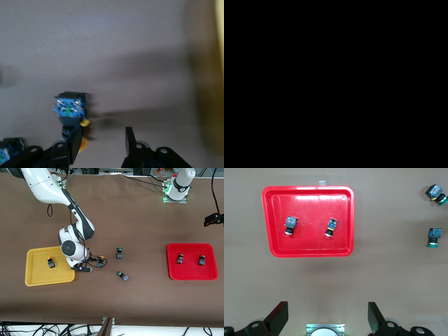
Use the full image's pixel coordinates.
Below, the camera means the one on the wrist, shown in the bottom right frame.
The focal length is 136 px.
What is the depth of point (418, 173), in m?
0.50
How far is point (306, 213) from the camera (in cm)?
52.4
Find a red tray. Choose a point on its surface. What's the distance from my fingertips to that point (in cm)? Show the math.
Where the fingertips would meet: at (328, 304), depth ≈ 16.4 cm
Red tray: at (308, 250), depth ≈ 56.2 cm
Forward = object depth − fingertip depth = 56.2 − 16.4 = 39.8 cm
Right of the fingertips ≈ -10.9 cm
Down from the fingertips ≈ -7.4 cm
Distance = √(forward² + right² + down²) = √(39.8² + (-10.9)² + (-7.4)²) = 41.9 cm
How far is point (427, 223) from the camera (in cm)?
55.3
